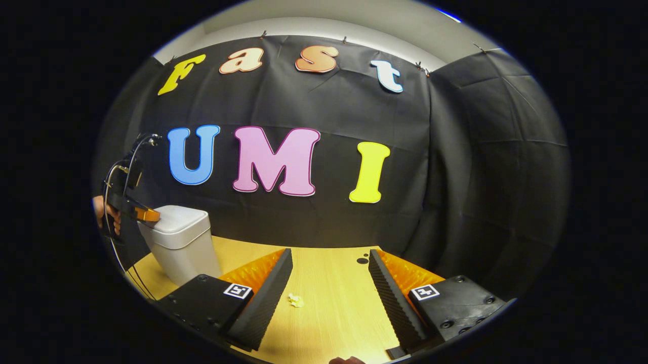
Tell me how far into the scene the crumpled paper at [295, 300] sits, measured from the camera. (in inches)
15.4 inches
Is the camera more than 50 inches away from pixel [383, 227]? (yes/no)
no
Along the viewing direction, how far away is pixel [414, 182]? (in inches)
32.3 inches
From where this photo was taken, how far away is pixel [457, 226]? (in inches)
23.2 inches
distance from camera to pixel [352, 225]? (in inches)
31.5 inches
